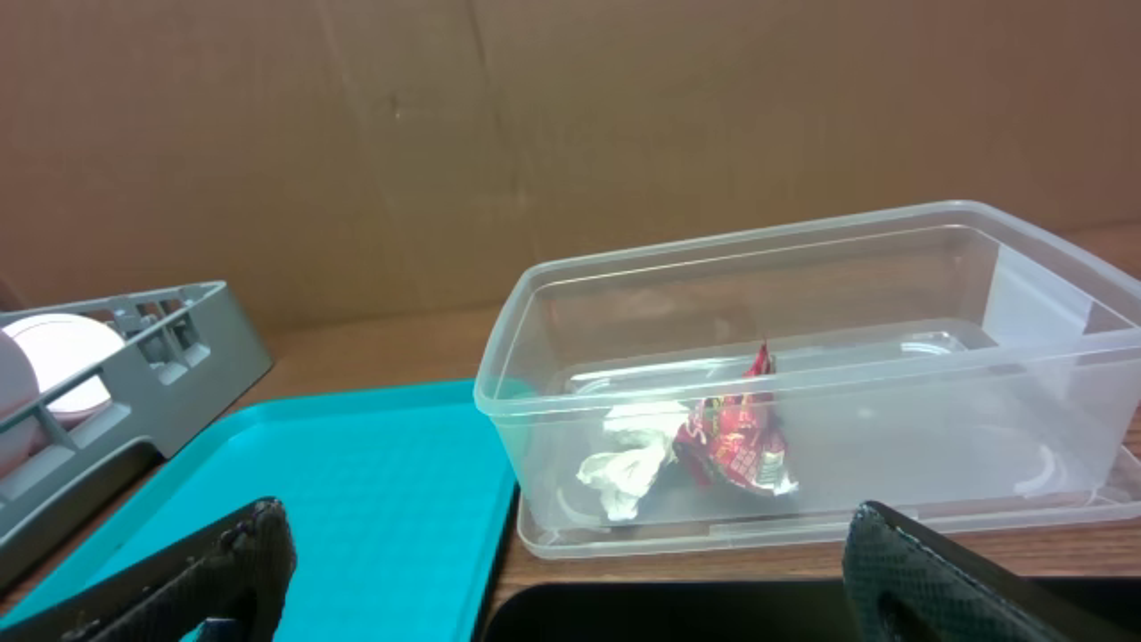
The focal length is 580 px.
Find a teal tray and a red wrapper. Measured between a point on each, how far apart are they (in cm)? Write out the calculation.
Teal tray: at (382, 464), depth ≈ 42.9 cm
Red wrapper: at (731, 446), depth ≈ 28.2 cm
Gap in the image plane ≈ 22.2 cm
Depth gap = 42.9 - 28.2 = 14.7 cm
Straight-line distance = sqrt(gap in the image plane^2 + depth gap^2) = sqrt(22.2^2 + 14.7^2) = 26.6 cm
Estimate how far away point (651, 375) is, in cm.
45.5
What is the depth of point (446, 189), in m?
0.607
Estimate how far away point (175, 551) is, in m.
0.073
